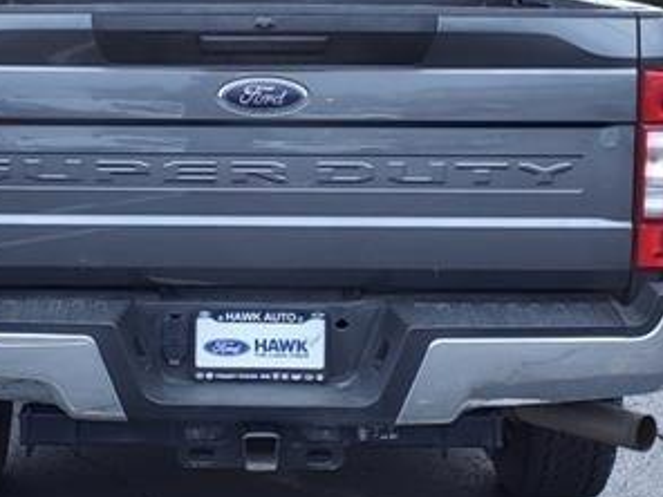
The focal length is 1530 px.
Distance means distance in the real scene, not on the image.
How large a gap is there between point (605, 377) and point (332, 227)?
76cm

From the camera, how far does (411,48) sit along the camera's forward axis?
3.71 meters

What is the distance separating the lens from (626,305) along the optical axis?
3.90 m

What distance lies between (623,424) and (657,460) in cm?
165

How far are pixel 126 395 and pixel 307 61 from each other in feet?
3.04

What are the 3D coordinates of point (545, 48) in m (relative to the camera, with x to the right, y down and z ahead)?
(0.52, -0.48, 3.72)

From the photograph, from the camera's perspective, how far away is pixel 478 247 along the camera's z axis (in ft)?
12.3

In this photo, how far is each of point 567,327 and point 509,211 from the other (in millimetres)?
323

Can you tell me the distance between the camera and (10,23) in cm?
364

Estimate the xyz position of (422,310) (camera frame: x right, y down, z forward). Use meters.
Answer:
(0.22, 0.15, 3.83)

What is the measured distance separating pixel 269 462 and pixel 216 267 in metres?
0.53

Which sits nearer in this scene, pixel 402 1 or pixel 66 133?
pixel 66 133

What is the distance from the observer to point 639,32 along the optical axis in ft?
12.2

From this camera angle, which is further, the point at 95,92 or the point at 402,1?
the point at 402,1

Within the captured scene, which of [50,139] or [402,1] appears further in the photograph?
[402,1]

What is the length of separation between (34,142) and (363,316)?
3.01 feet

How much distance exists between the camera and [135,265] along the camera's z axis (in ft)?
12.3

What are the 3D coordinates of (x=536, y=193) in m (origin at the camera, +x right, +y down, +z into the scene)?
(0.50, -0.13, 3.75)

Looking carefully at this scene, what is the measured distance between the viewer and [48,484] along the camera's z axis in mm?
5102

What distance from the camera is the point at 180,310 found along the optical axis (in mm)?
3807

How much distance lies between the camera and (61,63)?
3.65m
